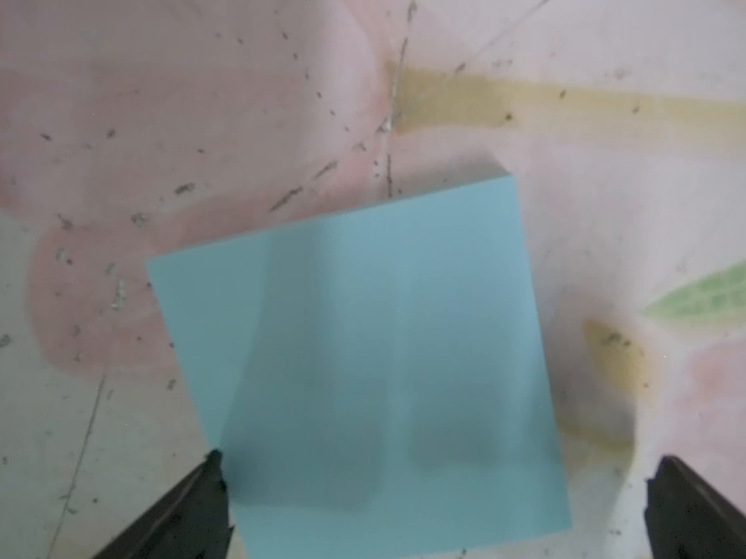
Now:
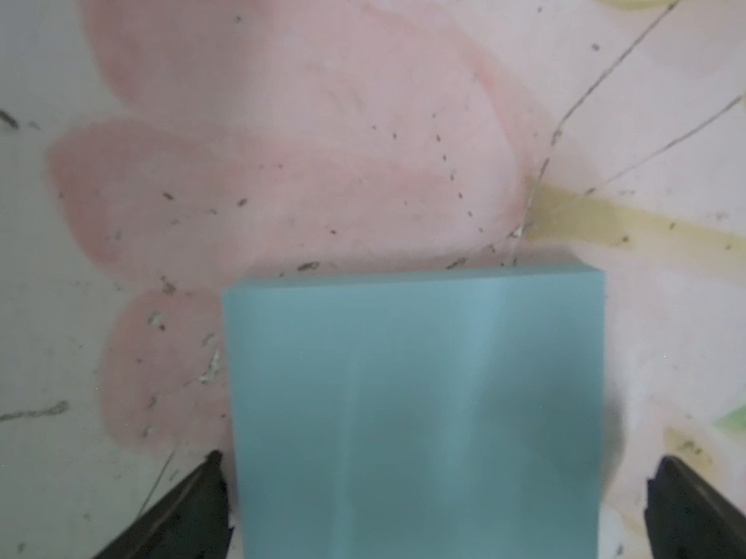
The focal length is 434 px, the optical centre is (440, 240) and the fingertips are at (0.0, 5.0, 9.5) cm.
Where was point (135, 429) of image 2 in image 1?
[68, 355]
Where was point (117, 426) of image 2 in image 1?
[53, 353]
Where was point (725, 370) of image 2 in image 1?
[648, 252]
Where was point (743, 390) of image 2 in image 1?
[673, 273]
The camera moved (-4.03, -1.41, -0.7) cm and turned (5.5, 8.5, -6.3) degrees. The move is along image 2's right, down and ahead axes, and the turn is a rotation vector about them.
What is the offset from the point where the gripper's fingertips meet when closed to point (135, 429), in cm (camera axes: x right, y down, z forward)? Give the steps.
Match in image 1: (68, 355)
Lens distortion: small
With the camera's turn undone = (68, 355) rotated by (-5.5, -8.5, 6.3) degrees = (-91, 370)
Disparity in x = -91 - 135 = -226 px
Pixels from centre = -91 - 440 = -531 px
Depth = (focal length × move right - pixels from centre × move ahead) / disparity = (434 × (-4.03) - (-531) × (-0.7)) / (-226) = (-1749.02 - 371.7) / (-226) = -2120.72 / (-226) = 9.4 cm
Right of the camera ≈ -6.6 cm
Down from the camera ≈ 3.8 cm
From the fingertips = (right, down, depth) - fingertips = (-6.6, 3.8, 9.4) - (0.0, 5.0, 9.5) = (-6.6, -1.2, -0.1) cm
Between the fingers? no
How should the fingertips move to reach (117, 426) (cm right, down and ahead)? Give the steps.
Match in image 1: (53, 353)
Lens distortion: small
With the camera's turn undone = (53, 353) rotated by (-5.5, -8.5, 6.3) degrees = (-111, 366)
Disparity in x = -111 - 117 = -228 px
Pixels from centre = -111 - 440 = -551 px
Depth = (focal length × move right - pixels from centre × move ahead) / disparity = (434 × (-4.03) - (-551) × (-0.7)) / (-228) = (-1749.02 - 385.7) / (-228) = -2134.72 / (-228) = 9.4 cm
Right of the camera ≈ -7.0 cm
Down from the camera ≈ 3.8 cm
From the fingertips = (right, down, depth) - fingertips = (-7.0, 3.8, 9.4) - (0.0, 5.0, 9.5) = (-7.0, -1.2, -0.1) cm
Between the fingers? no
